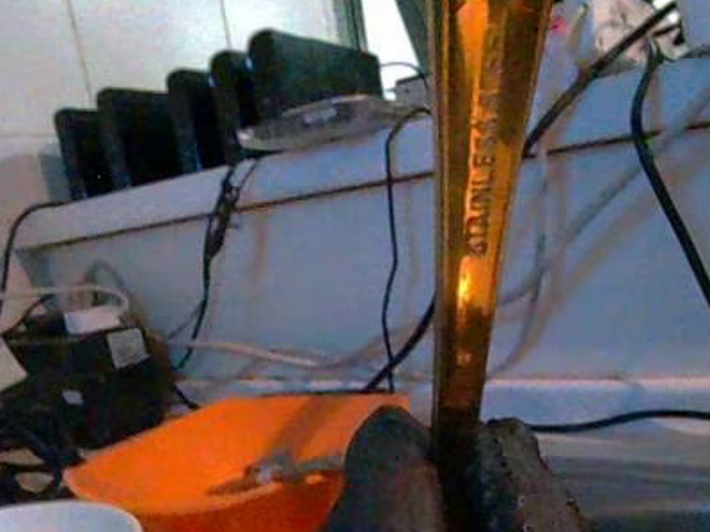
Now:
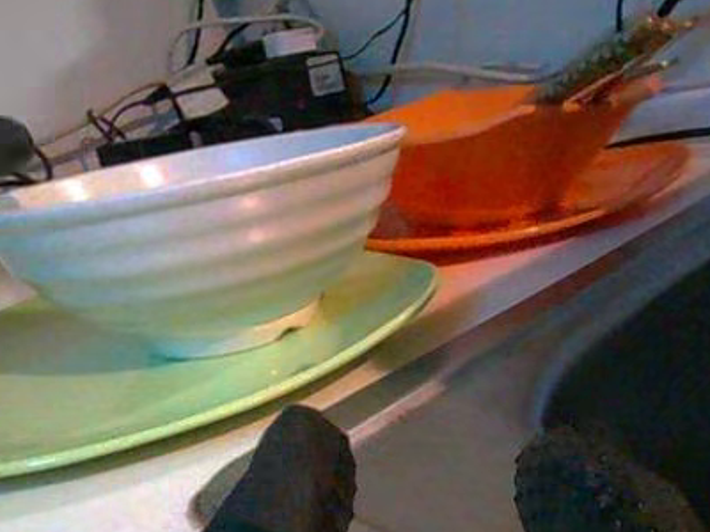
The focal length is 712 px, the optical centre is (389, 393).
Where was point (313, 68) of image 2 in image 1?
[114, 342]
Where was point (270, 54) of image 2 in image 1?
[71, 329]
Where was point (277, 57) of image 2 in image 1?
[78, 334]
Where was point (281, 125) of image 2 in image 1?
[80, 401]
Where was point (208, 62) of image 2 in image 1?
[6, 337]
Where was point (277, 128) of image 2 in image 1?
[77, 401]
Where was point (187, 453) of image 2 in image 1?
out of view
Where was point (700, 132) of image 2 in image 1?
hidden
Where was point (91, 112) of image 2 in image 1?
out of view
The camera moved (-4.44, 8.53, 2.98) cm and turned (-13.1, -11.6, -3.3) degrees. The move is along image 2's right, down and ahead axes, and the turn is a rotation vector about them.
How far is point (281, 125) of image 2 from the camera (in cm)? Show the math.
In image 1: (80, 401)
Lens distortion: small
Without the rotation = (80, 401) rotated by (13.1, 11.6, 3.3) degrees = (239, 227)
Parallax in y = 227 - 125 = 102 px
Pixels from centre = 227 - 393 = -166 px
Depth = (focal length · move down - pixels from centre · move ahead) / parallax = (712 · 8.53 - (-166) · 2.98) / 102 = (6073.36 - (-494.68)) / 102 = 6568.04 / 102 = 64.4 cm
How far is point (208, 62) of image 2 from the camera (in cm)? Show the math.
In image 1: (6, 337)
Lens distortion: small
Without the rotation = (6, 337) rotated by (13.1, 11.6, 3.3) degrees = (171, 161)
Parallax in y = 161 - 62 = 99 px
Pixels from centre = 161 - 393 = -232 px
Depth = (focal length · move down - pixels from centre · move ahead) / parallax = (712 · 8.53 - (-232) · 2.98) / 99 = (6073.36 - (-691.36)) / 99 = 6764.72 / 99 = 68.3 cm
